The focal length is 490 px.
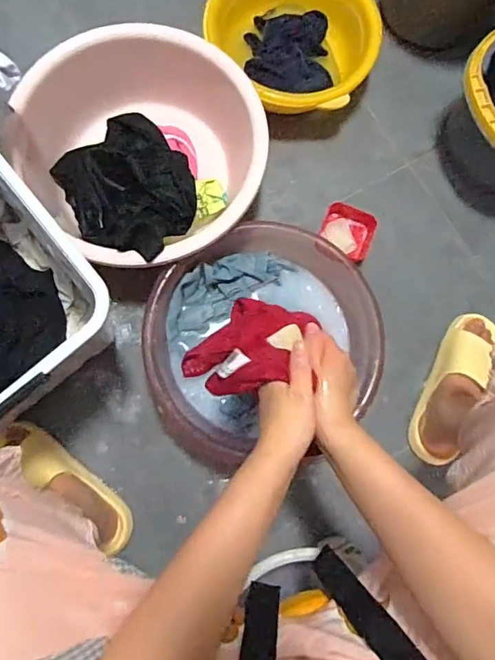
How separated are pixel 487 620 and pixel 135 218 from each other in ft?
1.92

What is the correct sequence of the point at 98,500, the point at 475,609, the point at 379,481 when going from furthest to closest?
the point at 98,500, the point at 379,481, the point at 475,609

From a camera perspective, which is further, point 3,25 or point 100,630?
point 3,25

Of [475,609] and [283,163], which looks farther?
[283,163]

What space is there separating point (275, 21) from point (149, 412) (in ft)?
2.41

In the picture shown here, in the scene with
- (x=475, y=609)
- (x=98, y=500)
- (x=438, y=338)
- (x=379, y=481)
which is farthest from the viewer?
(x=438, y=338)

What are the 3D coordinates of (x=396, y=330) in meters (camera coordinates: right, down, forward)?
(0.244, -0.008, 0.820)

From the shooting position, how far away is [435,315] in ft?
2.69

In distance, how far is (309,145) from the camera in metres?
0.84

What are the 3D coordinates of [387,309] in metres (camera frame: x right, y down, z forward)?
(0.231, -0.041, 0.823)

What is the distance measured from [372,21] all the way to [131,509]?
2.892ft

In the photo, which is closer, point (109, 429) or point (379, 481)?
point (379, 481)

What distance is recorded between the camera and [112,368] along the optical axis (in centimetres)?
78.8

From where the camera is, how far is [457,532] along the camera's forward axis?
411 millimetres

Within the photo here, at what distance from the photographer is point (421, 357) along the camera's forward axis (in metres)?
0.82

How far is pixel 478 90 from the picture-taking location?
28.16 inches

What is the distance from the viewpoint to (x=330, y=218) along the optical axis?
0.84 metres

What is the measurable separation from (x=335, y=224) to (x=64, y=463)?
1.878 feet

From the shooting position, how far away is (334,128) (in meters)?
0.85

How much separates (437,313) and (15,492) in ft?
2.19

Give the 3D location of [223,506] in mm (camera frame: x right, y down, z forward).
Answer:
(-21, 141, 420)

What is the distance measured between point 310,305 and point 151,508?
38.9 cm

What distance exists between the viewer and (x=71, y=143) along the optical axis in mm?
777
